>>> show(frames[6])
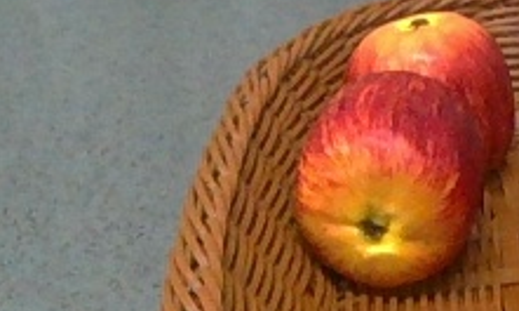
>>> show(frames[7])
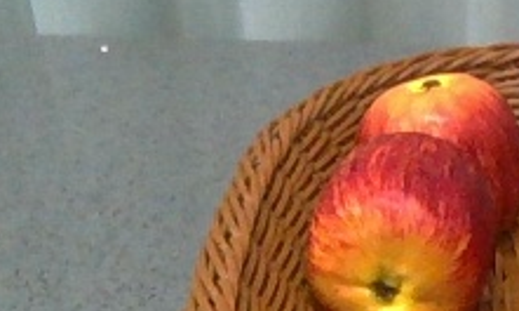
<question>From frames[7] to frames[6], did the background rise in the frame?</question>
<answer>Yes</answer>
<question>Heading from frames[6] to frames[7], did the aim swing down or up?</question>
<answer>Up</answer>
